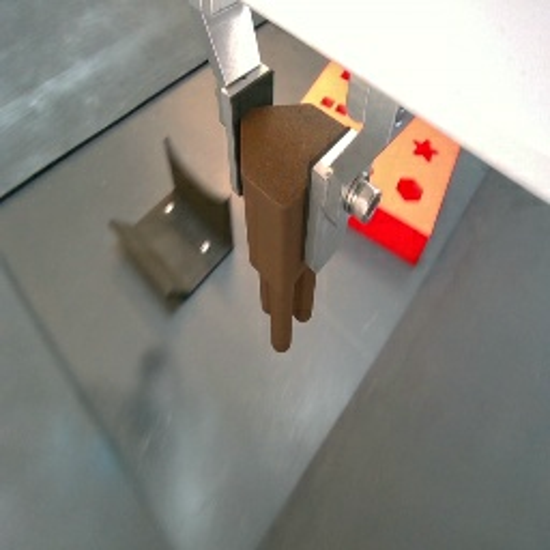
What depth would a depth sensor at the camera report for pixel (394, 215) (centimetres)?
42.3 centimetres

For this photo, is pixel (239, 87) or pixel (20, 222) closer to the camera?
pixel (239, 87)

Kindly provide the distance between pixel (20, 222) and pixel (394, 215). Give it in centimetres.
51.3 centimetres

From the camera, how far is pixel (475, 112) (centimetres)?
6.2 centimetres

Out of pixel (304, 396) and pixel (177, 525), which one is the farther away?
pixel (304, 396)

Estimate depth: pixel (501, 196). Give it in centimetres.
45.3 centimetres

Pixel (501, 196) is how far from pixel (304, 396) (centimetres)?
34.2 centimetres

